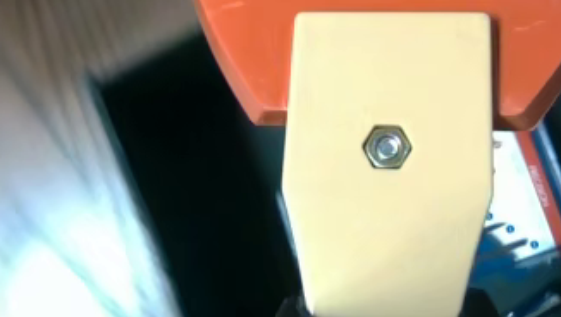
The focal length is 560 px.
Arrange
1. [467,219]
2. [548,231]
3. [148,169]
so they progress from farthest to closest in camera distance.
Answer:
[148,169] > [548,231] > [467,219]

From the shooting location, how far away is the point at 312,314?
0.09m

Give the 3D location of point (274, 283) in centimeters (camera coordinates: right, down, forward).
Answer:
(-0.2, 6.1, 27.9)

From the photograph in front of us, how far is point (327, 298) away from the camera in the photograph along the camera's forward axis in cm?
8.5

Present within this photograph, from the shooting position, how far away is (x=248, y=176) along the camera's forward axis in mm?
286

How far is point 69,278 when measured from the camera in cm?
29.4

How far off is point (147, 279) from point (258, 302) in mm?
57

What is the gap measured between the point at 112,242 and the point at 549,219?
216mm

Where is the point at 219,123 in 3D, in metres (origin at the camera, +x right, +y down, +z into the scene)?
(-0.030, -0.018, 0.290)

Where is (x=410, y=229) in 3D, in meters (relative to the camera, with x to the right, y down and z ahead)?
(0.019, 0.011, 0.082)

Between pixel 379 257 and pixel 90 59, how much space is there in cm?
25.9

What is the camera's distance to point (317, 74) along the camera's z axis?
84 mm

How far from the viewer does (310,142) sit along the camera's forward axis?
0.08 metres

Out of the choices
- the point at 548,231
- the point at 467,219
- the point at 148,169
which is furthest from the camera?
the point at 148,169

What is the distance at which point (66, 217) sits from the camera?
0.30 m

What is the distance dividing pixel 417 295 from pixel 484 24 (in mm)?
42

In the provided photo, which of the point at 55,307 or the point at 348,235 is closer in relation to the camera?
the point at 348,235

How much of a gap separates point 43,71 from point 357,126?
0.871 feet

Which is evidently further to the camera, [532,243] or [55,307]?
[55,307]

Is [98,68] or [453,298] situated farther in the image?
[98,68]

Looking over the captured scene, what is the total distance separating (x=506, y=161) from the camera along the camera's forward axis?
0.857 feet

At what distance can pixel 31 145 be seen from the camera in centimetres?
30.4
